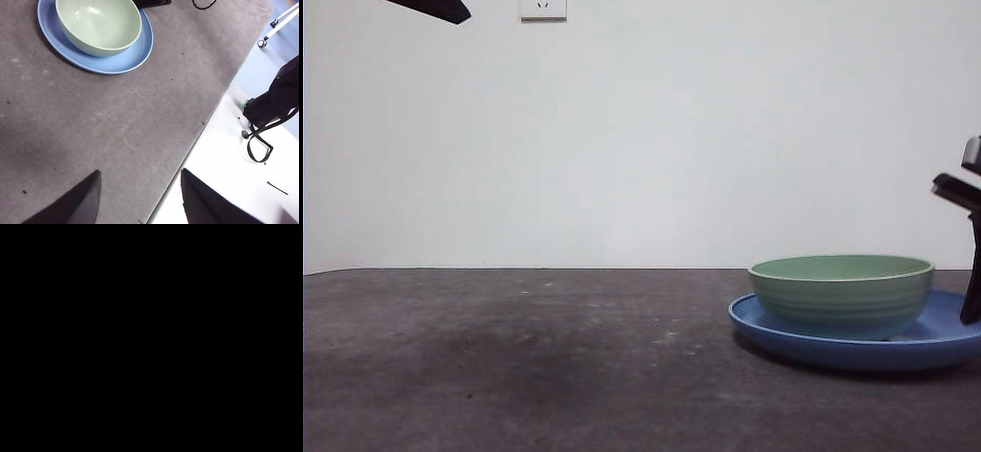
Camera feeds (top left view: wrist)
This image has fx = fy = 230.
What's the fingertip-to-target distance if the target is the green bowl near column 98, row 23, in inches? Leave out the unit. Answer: 15.1
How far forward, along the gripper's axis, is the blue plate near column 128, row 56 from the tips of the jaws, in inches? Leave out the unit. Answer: 13.2
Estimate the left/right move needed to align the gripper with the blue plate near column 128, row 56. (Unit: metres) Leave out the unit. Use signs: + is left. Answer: +0.025
